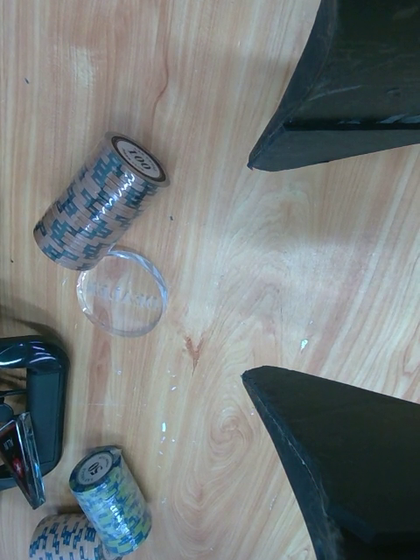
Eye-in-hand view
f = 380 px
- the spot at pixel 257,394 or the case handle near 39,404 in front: The spot at pixel 257,394
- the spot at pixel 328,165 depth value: 18.8 cm
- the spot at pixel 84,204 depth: 17.9 cm
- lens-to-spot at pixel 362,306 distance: 21.6 cm
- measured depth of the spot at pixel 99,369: 27.2 cm
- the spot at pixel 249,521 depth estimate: 30.7 cm
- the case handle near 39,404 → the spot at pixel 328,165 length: 24.1 cm
